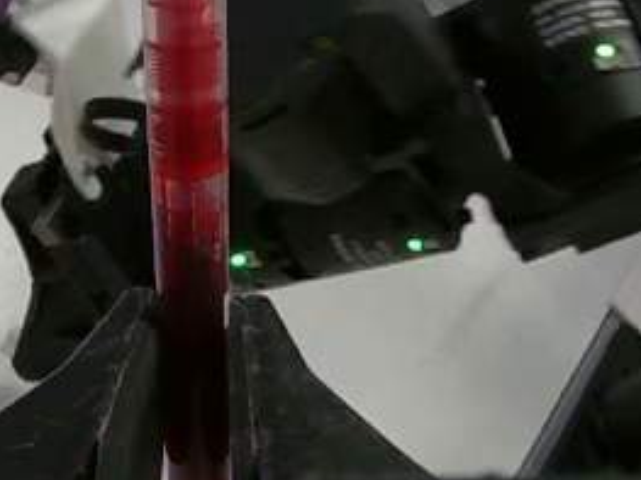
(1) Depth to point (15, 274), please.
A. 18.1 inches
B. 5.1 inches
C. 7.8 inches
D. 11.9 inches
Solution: A
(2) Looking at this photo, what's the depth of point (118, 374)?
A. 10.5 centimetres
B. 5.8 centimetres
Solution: A
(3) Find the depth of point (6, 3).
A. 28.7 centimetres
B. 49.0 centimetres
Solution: A
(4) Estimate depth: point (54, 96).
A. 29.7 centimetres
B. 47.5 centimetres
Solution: A
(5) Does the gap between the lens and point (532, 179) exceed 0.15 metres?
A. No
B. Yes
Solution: B
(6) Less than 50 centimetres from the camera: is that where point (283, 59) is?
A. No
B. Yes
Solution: B
